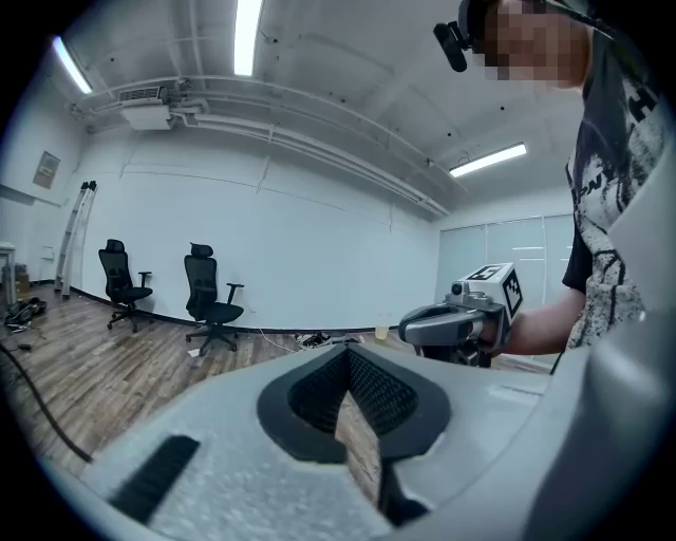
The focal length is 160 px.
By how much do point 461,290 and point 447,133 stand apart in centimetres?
321.6

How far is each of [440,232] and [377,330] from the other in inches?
104.20

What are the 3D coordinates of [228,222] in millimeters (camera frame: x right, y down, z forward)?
(-1568, -615, 1876)

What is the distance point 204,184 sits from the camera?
1688mm

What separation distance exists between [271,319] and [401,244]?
2.789m

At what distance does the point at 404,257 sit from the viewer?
3.242 metres

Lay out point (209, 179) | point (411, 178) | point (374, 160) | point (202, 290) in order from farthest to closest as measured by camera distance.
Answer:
1. point (411, 178)
2. point (374, 160)
3. point (209, 179)
4. point (202, 290)

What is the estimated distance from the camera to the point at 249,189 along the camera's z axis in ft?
6.509

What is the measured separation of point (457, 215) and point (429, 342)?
3911 mm

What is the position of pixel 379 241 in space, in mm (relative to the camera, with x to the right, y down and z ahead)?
(690, -490, 2966)

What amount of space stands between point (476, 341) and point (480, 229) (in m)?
3.542

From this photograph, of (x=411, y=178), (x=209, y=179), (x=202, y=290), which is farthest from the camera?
(x=411, y=178)

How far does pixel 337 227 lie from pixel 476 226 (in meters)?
2.754

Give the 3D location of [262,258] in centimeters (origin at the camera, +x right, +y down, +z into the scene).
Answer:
(-112.6, -12.5, 208.9)

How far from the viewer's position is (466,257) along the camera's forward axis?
9.129ft

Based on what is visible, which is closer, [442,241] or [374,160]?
[374,160]

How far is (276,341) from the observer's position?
6.307 feet

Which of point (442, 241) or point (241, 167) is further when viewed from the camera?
point (442, 241)

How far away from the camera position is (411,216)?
3380 mm

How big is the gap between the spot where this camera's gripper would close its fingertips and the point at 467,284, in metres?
0.197

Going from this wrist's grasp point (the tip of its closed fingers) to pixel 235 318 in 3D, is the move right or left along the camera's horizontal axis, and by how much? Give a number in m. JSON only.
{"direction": "left", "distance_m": 1.240}

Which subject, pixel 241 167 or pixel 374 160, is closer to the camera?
pixel 241 167

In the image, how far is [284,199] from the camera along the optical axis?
2210 millimetres

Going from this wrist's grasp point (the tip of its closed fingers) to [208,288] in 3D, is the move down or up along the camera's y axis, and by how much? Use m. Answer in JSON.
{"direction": "down", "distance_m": 0.168}

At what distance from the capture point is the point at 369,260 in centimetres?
285.4

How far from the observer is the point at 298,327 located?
230.9 centimetres

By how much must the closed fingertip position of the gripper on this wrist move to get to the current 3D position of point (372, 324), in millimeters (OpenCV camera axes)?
(540, 1037, 2785)
